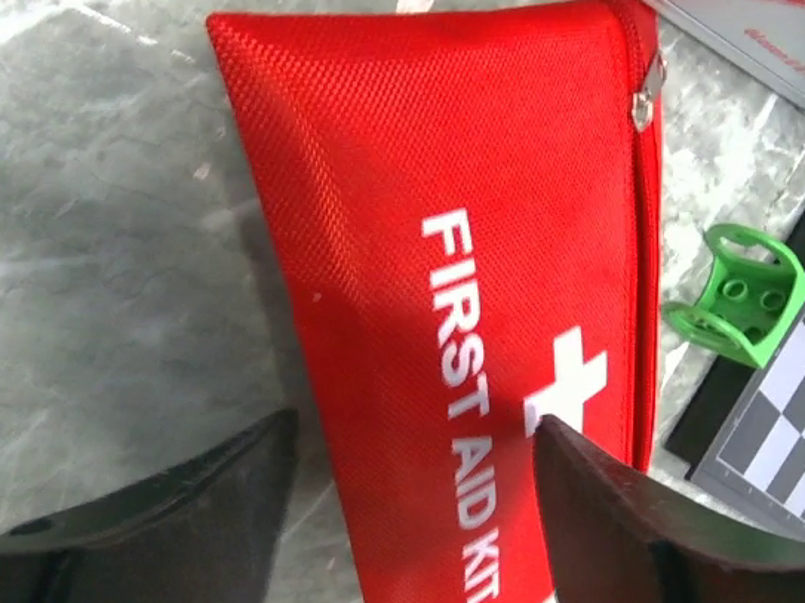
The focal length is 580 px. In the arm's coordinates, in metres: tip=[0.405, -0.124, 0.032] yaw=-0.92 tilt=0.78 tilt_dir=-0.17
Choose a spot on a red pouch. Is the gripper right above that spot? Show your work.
Red pouch: pixel (457, 165)
Where the gripper would land: (410, 422)
Offset right in the picture ≈ 0.004 m
Offset up in the picture ≈ 0.063 m
Picture right, in the arm's axes = (cos(yaw), sin(yaw)) = (cos(-0.92), sin(-0.92)) = (0.606, -0.796)
Picture up, in the arm's axes = (-sin(yaw), cos(yaw)) = (0.796, 0.606)
Move = offset right × picture right + offset up × picture up = 0.004 × (0.606, -0.796) + 0.063 × (0.796, 0.606) = (0.053, 0.035) m
Goal = tip + move = (0.405, -0.124) + (0.053, 0.035) = (0.458, -0.089) m
Length of the move = √(0.053² + 0.035²) = 0.064 m
Lined up (within 0.02 m)? 0.064 ≥ 0.02, so no
